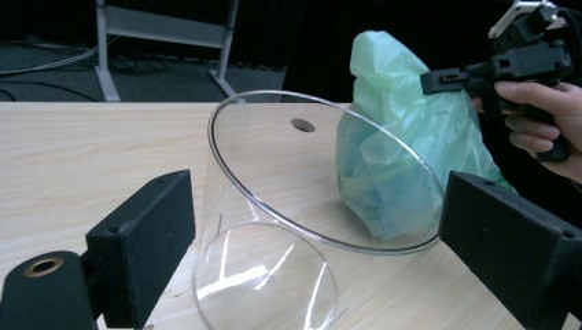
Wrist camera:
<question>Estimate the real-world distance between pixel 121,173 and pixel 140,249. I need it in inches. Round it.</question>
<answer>roughly 12 inches</answer>
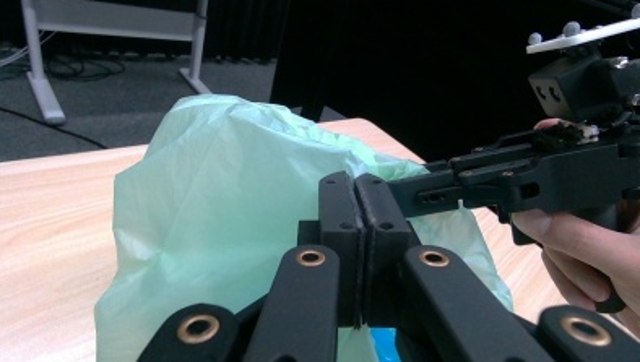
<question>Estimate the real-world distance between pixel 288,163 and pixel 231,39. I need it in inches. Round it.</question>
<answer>roughly 103 inches</answer>
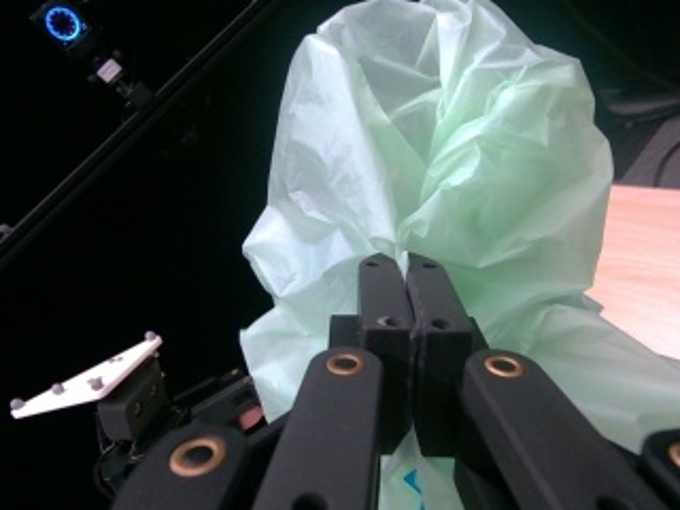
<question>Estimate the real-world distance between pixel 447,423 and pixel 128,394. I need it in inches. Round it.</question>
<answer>roughly 11 inches</answer>
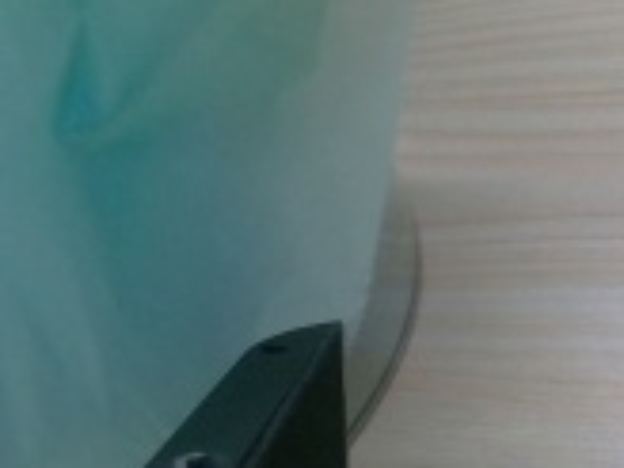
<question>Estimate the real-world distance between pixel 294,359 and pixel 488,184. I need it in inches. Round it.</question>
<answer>roughly 5 inches</answer>
